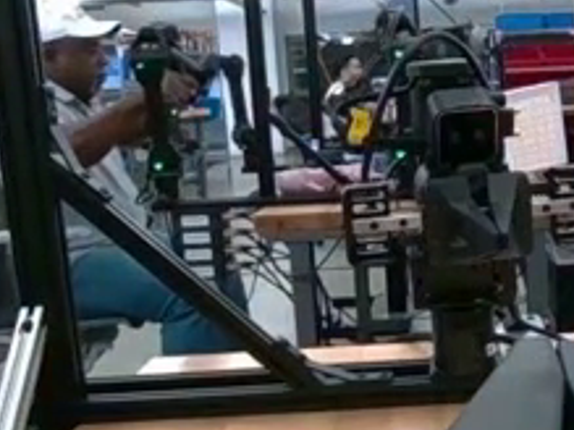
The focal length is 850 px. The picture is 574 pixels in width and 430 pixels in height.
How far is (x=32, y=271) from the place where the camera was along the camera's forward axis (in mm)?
779

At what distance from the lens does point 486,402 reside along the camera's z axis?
0.269ft

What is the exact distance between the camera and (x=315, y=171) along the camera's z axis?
2.239m

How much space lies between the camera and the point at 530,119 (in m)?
2.148

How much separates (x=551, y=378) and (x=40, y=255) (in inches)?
28.66

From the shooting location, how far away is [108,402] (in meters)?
0.799

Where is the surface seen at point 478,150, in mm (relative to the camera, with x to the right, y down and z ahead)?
(137, -46, 599)

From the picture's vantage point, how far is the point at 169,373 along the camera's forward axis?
867 mm

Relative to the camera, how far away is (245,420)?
745 mm

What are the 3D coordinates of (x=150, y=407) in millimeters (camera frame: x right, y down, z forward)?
(-116, 171, 791)

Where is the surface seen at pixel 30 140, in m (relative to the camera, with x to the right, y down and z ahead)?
(-0.204, -0.061, 0.764)

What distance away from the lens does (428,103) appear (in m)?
0.623

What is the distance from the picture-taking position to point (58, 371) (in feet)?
2.586
